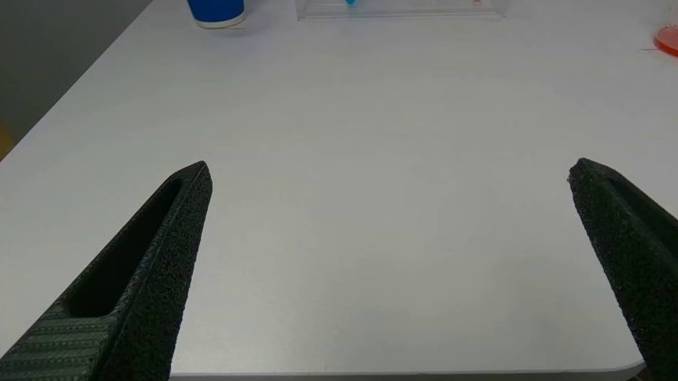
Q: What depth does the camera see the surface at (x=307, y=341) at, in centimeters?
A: 22.8
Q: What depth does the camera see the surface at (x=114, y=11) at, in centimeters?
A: 77.6
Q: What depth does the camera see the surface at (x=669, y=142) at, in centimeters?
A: 32.4
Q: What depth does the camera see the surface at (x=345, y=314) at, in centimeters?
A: 23.8
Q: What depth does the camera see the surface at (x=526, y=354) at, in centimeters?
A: 21.4
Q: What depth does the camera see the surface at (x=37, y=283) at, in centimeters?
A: 26.7
